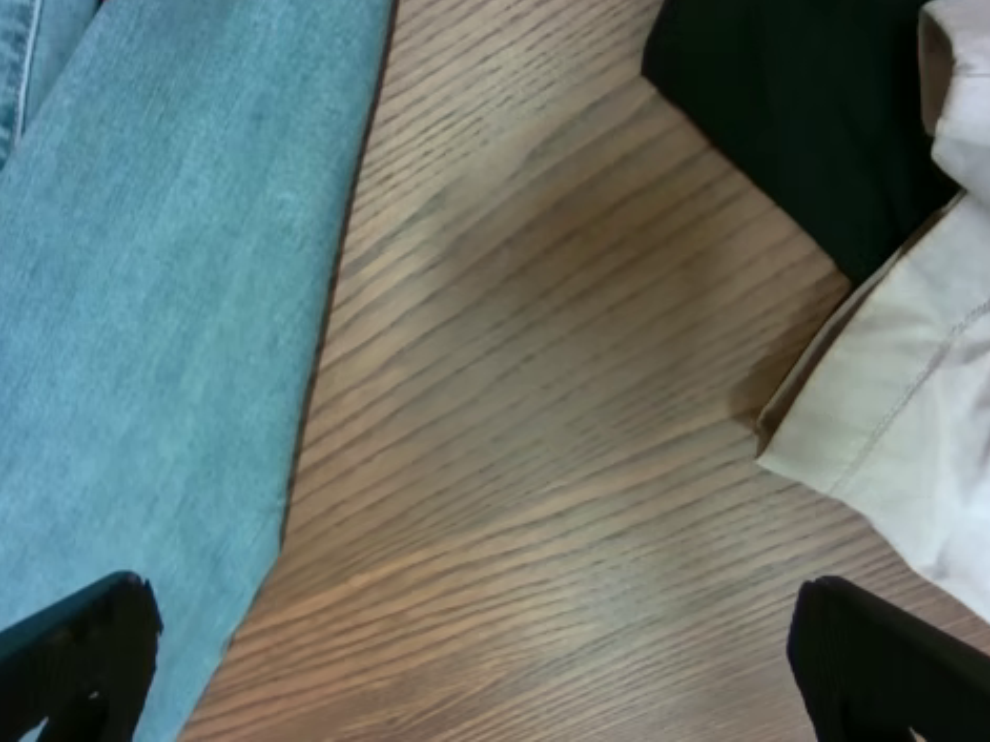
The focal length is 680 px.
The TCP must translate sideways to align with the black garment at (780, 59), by 92 millimetres to the right.
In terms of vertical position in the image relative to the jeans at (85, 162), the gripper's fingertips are further down.
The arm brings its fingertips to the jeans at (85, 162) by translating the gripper 141 millimetres to the left, 35 millimetres up and 179 millimetres forward.
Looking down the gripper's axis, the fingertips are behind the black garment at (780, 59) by 153 millimetres.
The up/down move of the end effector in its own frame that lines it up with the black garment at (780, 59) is 69 millimetres up.
